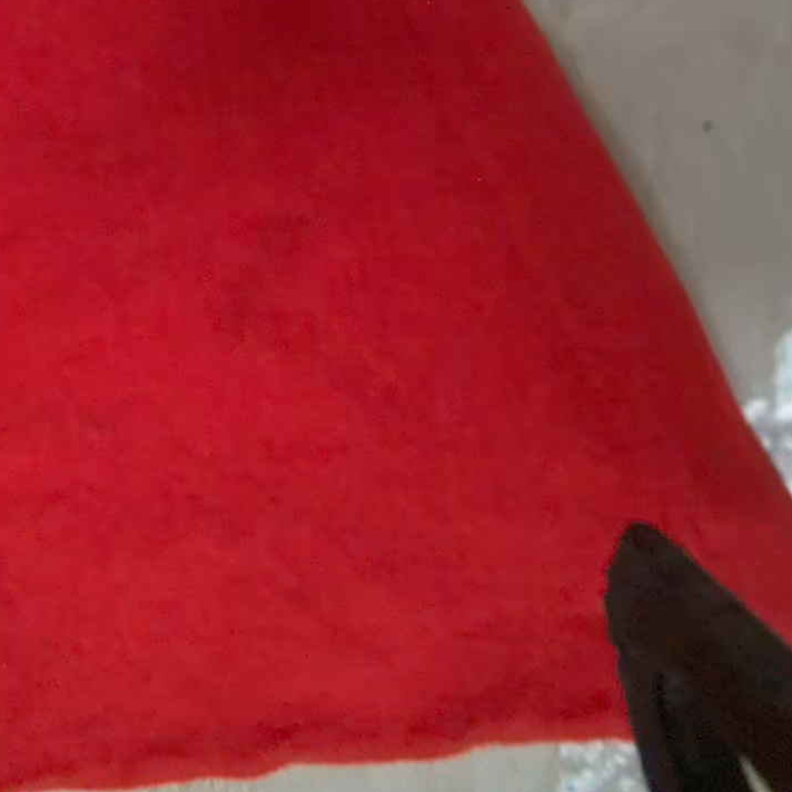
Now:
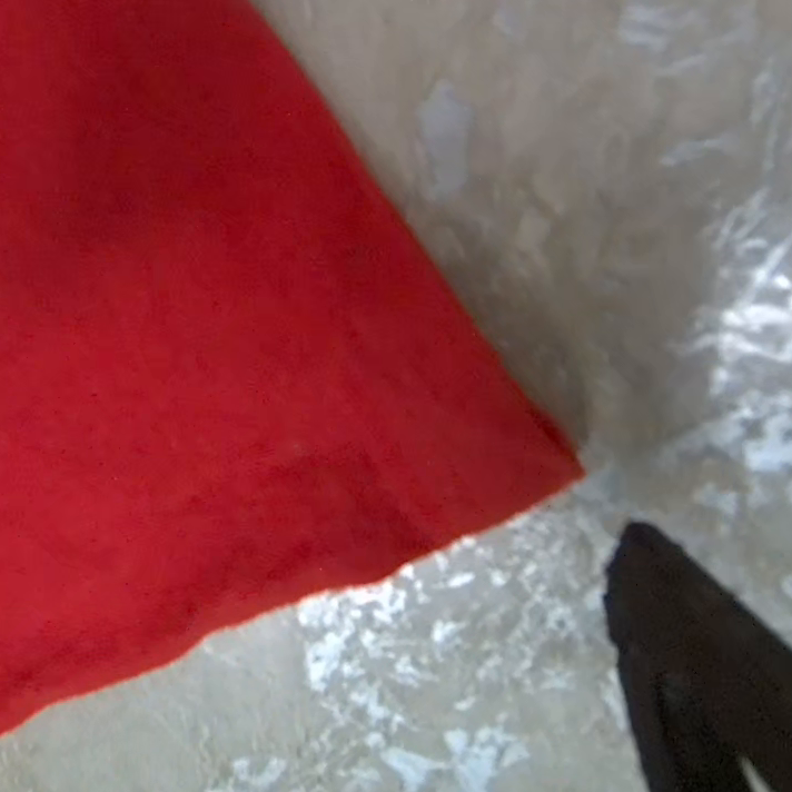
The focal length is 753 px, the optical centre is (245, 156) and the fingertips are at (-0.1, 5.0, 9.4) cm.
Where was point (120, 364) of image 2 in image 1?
[438, 490]
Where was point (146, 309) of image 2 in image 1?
[474, 450]
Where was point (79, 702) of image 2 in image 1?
[328, 770]
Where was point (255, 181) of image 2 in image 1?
[612, 370]
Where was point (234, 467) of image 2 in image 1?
[536, 607]
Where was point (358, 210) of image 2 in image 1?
[712, 417]
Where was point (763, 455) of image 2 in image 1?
out of view
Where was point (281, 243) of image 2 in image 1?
[628, 427]
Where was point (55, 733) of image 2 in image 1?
[291, 790]
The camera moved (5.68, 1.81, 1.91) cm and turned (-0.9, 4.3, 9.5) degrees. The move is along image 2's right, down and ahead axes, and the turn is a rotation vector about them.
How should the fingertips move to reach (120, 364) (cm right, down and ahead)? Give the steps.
Same point in image 1: (438, 490)
Lens distortion: small
Corrected for the turn = (438, 490) rotated by (0.9, -4.3, -9.5) degrees = (428, 439)
Parallax in x = 428 - 120 = 308 px
Pixels from centre = 428 - 245 = 183 px
Depth = (focal length * move right - pixels from centre * move ahead) / parallax = (753 * 5.68 - 183 * 1.91) / 308 = (4277.04 - 349.53) / 308 = 3927.51 / 308 = 12.8 cm
Right of the camera: about -2.1 cm
Down from the camera: about 3.3 cm
Offset = (right, down, depth) - fingertips = (-2.1, 3.3, 12.8) - (-0.1, 5.0, 9.4) = (-2.0, -1.7, 3.4) cm
Between the fingers? no
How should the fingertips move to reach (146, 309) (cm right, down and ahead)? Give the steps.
Same point in image 1: (474, 450)
Lens distortion: small
Corrected for the turn = (474, 450) rotated by (0.9, -4.3, -9.5) degrees = (455, 394)
Parallax in x = 455 - 146 = 309 px
Pixels from centre = 455 - 245 = 210 px
Depth = (focal length * move right - pixels from centre * move ahead) / parallax = (753 * 5.68 - 210 * 1.91) / 309 = (4277.04 - 401.1) / 309 = 3875.94 / 309 = 12.5 cm
Right of the camera: about -1.7 cm
Down from the camera: about 2.4 cm
Offset = (right, down, depth) - fingertips = (-1.7, 2.4, 12.5) - (-0.1, 5.0, 9.4) = (-1.6, -2.6, 3.1) cm
Between the fingers? no
